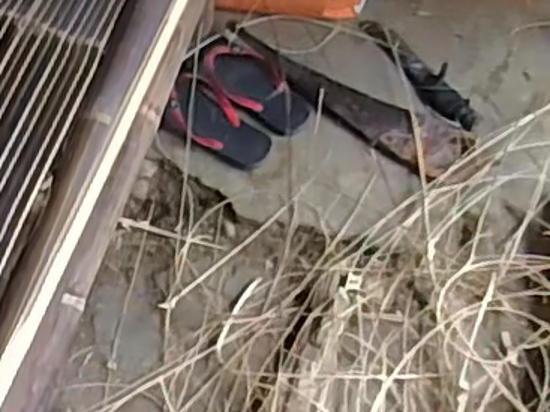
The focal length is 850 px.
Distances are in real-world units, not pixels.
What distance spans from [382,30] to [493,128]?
10.20 inches

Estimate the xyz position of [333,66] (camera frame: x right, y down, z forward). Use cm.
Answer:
(9.9, -24.2, 149.6)

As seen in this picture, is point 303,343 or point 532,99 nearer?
point 303,343

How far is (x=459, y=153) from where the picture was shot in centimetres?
143.3

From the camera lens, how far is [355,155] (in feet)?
4.71

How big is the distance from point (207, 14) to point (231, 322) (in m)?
0.54

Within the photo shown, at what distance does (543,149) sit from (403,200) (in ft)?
0.78

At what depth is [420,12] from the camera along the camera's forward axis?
1514 mm

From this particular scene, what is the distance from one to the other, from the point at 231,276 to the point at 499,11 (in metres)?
0.64

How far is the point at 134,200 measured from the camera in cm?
143.2

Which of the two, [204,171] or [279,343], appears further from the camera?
[204,171]

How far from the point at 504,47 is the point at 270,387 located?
715 millimetres

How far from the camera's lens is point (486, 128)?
145.5 cm

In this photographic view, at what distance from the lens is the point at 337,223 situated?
4.625 ft

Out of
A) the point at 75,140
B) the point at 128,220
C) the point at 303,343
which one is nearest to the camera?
the point at 75,140

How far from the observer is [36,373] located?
1.12 m

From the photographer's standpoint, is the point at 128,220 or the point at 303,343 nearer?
the point at 303,343

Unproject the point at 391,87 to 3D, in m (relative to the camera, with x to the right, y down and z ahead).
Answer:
(0.196, -0.203, 1.484)

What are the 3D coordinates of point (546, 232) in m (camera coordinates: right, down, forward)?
(0.416, 0.041, 1.382)

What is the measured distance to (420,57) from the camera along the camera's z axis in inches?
59.61

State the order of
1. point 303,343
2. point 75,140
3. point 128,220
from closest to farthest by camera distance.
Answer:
point 75,140 < point 303,343 < point 128,220

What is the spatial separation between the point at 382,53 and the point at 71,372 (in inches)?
29.89

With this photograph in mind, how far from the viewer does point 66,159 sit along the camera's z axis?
109.8cm
